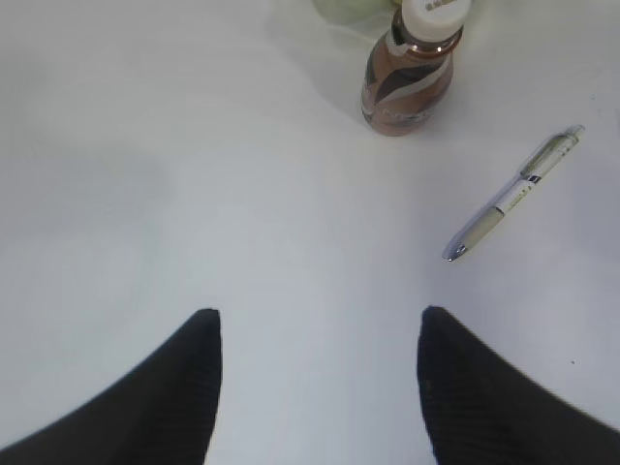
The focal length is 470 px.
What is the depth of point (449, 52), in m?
0.26
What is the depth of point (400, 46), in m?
0.26
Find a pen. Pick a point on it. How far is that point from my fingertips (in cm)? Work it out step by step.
Where the fingertips would meet: at (319, 342), depth ≈ 12.0 cm
Pen: at (552, 152), depth ≈ 37.4 cm
Ahead = object depth - fingertip depth = 37.4 - 12.0 = 25.4 cm
Right of the fingertips ≈ 18.6 cm
Down from the fingertips ≈ -8.2 cm
Total distance = √(ahead² + right² + down²) = √(25.4² + 18.6² + (-8.2)²) = 32.5 cm
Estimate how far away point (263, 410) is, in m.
0.37
